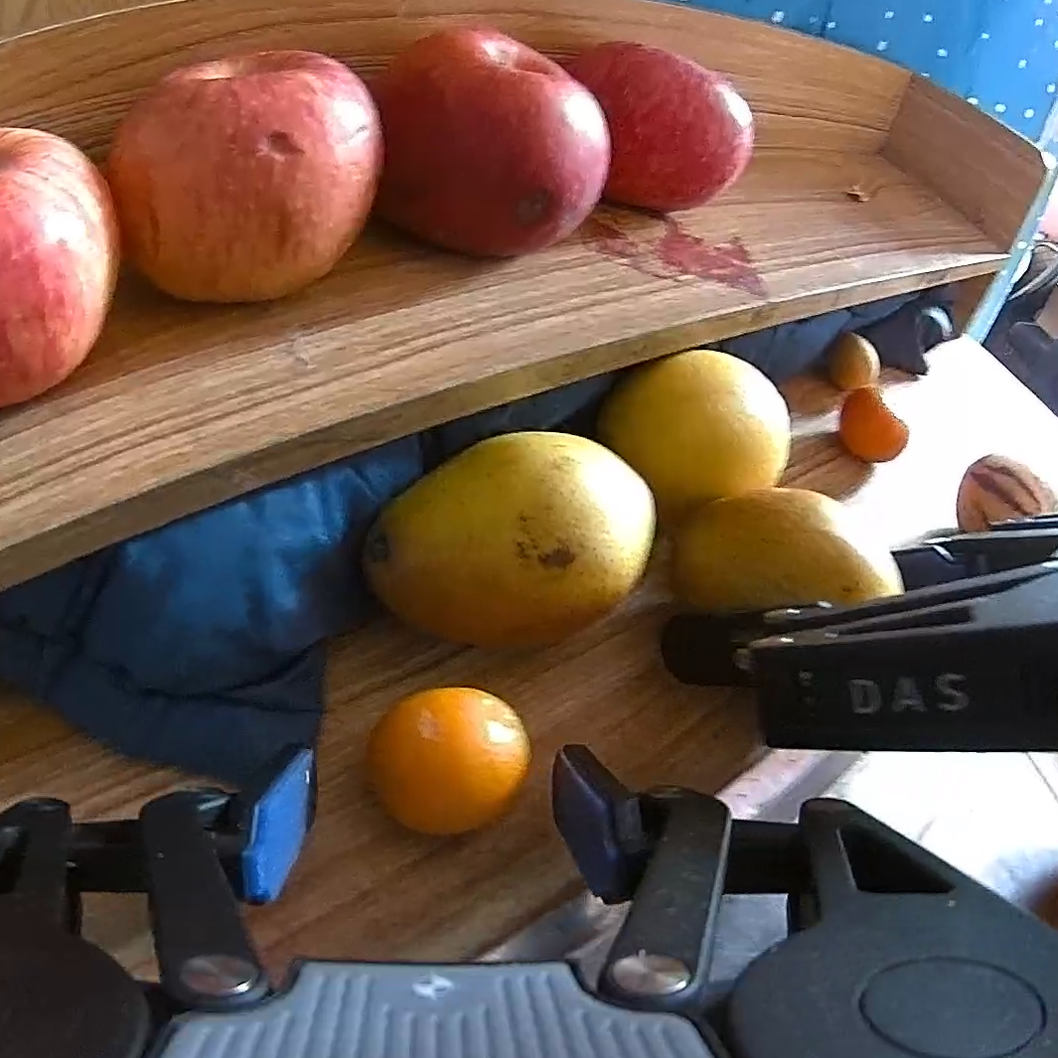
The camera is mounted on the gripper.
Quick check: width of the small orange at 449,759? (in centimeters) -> About 3.6 centimeters.
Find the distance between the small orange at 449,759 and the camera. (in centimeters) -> About 14.8 centimeters.
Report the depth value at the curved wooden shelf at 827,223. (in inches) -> About 9.9 inches.
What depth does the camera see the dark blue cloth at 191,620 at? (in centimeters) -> About 15.1 centimeters.
